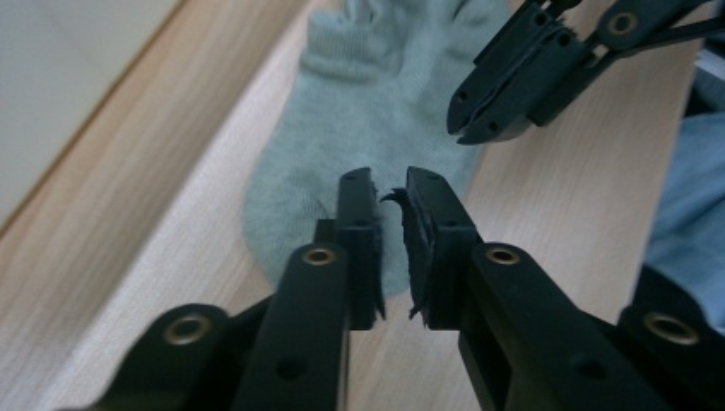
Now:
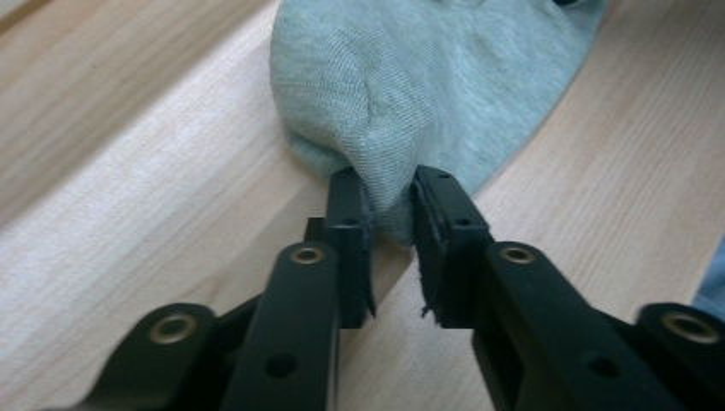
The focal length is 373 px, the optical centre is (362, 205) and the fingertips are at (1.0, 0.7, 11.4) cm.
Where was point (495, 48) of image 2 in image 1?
[423, 107]
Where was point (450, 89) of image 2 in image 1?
[400, 148]
